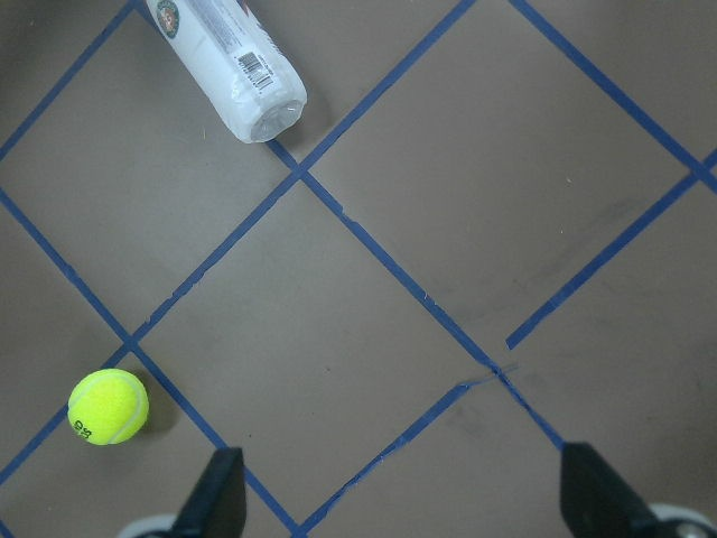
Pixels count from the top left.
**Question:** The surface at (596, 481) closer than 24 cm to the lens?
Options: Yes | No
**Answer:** Yes

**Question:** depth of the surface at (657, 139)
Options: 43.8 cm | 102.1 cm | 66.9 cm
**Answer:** 43.8 cm

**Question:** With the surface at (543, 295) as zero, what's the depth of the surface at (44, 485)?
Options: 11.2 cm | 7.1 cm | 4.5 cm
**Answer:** 7.1 cm

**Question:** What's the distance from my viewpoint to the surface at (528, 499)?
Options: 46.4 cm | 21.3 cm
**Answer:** 46.4 cm

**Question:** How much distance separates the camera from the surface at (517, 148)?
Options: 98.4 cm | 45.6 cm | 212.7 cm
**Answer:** 45.6 cm

